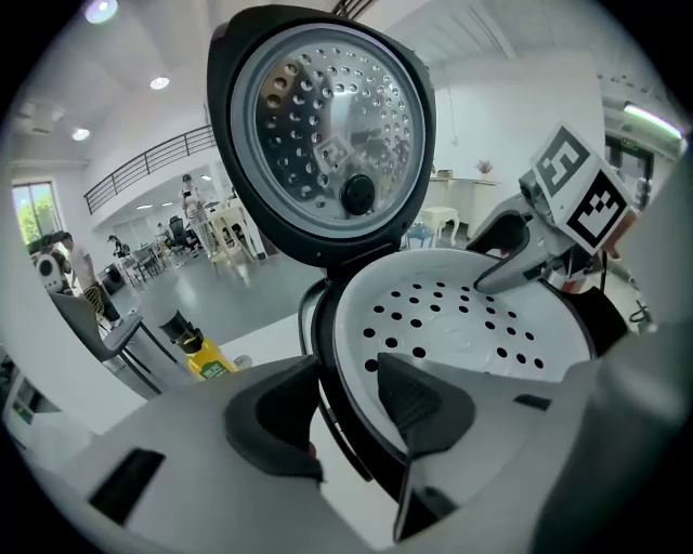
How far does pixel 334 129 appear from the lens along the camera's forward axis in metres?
0.12

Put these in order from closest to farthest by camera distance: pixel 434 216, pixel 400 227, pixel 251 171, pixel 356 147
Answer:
pixel 251 171 < pixel 356 147 < pixel 400 227 < pixel 434 216

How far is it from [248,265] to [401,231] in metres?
2.22

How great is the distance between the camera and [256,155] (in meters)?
0.10

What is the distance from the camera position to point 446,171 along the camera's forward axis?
189.0 centimetres

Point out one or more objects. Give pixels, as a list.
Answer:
- railed mezzanine [144, 171]
- bright window [33, 206]
- ceiling lights [160, 81]

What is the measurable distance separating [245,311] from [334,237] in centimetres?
143.1

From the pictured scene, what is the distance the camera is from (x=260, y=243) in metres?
1.97

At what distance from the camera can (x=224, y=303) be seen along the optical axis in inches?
53.63

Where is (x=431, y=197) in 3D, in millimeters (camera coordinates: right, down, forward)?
(1196, -1113, 2050)

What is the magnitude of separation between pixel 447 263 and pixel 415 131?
0.18 metres

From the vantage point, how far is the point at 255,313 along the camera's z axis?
4.049ft

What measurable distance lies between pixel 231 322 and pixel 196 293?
3.177 feet

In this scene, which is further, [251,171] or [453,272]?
[453,272]

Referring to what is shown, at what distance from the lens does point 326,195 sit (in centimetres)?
15.6

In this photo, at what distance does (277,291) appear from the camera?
1450 mm

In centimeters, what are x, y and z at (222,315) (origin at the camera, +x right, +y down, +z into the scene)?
(-110.8, 35.6, 122.7)

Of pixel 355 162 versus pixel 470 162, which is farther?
pixel 470 162
